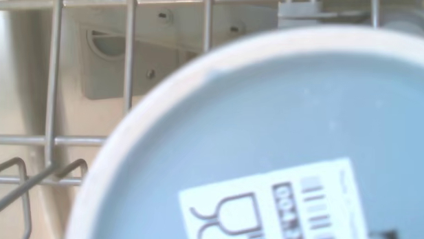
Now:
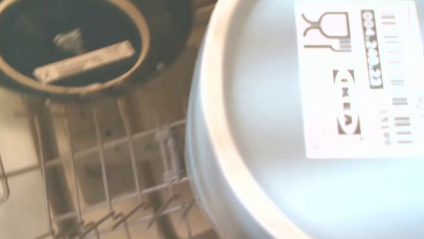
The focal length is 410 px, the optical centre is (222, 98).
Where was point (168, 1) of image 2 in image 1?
out of view
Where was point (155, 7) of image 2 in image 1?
out of view
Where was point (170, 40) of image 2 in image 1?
out of view
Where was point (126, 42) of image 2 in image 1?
out of view
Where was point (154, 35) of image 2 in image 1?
out of view
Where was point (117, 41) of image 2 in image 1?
out of view
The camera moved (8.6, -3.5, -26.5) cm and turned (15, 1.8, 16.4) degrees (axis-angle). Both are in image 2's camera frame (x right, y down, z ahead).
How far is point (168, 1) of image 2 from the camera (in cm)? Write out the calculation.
In image 1: out of view, so can't triangulate
Depth by eye ≈ 35.0 cm
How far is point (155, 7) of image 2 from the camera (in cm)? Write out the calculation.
In image 1: out of view, so can't triangulate
Depth by eye ≈ 34.4 cm
